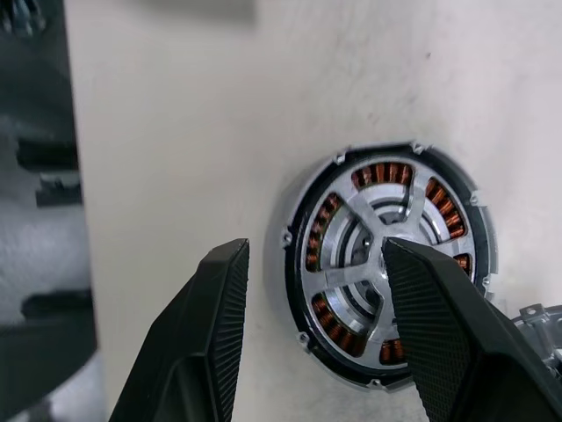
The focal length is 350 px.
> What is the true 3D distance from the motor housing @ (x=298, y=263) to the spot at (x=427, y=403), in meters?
0.065 meters
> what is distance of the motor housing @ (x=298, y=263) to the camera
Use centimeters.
13.1 centimeters
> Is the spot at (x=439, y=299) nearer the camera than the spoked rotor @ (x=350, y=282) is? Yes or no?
Yes
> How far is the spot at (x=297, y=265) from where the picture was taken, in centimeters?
13.1 centimeters
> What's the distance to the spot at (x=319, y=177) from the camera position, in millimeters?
133 millimeters
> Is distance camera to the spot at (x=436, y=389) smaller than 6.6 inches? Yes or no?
Yes
